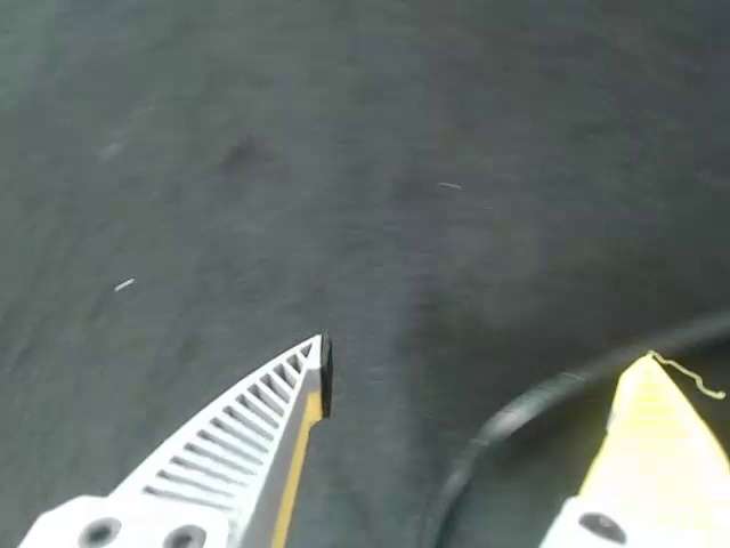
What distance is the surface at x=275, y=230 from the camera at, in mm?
206 millimetres.
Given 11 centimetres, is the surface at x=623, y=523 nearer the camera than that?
Yes.
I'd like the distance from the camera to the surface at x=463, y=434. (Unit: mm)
160 millimetres.
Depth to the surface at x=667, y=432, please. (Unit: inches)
3.9 inches.
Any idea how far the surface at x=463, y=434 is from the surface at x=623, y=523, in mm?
88 millimetres.
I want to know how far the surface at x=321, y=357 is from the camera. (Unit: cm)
12.3 centimetres.
